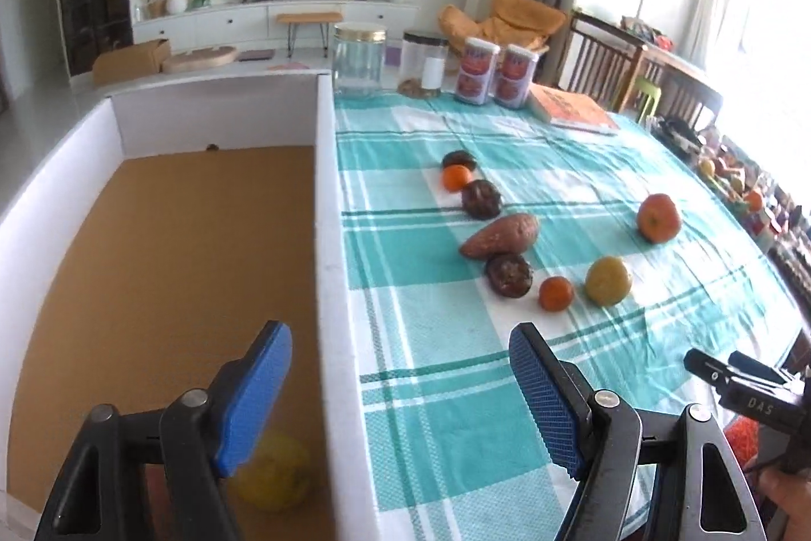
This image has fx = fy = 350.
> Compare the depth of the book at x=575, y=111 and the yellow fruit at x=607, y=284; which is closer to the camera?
the yellow fruit
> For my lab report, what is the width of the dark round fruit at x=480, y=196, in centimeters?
4.3 cm
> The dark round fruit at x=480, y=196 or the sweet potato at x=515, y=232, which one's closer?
the sweet potato
